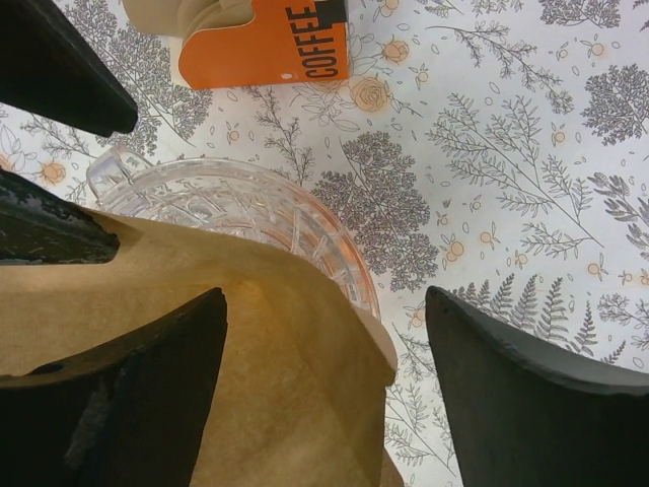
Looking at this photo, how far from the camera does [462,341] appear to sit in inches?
4.33

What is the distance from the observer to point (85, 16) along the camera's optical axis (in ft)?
1.08

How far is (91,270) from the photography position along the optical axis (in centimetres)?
10.8

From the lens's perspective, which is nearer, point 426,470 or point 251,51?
point 251,51

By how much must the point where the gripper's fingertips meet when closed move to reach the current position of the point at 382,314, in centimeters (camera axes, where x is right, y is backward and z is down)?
(4.6, -17.6, 3.5)

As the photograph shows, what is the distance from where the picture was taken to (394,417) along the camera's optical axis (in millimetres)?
329

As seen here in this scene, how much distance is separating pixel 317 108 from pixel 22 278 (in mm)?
260

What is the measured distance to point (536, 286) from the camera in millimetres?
316

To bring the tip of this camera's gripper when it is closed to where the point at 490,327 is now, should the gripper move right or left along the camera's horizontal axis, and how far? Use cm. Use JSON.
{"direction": "right", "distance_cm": 4.3}

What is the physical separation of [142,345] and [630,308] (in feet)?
1.18

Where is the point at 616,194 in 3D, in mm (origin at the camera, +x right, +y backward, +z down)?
(226, -309, -42)

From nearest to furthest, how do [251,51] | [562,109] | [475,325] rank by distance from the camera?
[475,325]
[251,51]
[562,109]

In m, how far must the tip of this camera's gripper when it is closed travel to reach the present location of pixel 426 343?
0.20

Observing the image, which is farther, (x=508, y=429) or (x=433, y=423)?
(x=433, y=423)

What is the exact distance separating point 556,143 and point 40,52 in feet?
1.09

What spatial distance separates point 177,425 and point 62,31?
3.92 inches

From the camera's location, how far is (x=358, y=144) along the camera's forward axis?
320 millimetres

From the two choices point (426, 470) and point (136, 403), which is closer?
point (136, 403)

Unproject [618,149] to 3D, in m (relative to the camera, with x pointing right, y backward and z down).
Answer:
(0.227, -0.308, -0.077)

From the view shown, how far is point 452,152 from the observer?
0.32m

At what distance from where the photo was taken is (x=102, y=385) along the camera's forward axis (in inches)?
2.72

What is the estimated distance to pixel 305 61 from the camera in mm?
281

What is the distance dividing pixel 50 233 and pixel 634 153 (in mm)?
379

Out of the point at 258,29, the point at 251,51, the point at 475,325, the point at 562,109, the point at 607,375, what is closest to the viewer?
the point at 607,375

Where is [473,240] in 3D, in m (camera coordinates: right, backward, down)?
(0.116, -0.318, -0.005)

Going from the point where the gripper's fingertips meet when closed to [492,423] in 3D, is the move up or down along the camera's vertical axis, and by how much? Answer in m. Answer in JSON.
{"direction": "down", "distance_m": 0.021}

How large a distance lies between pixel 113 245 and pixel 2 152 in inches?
13.43
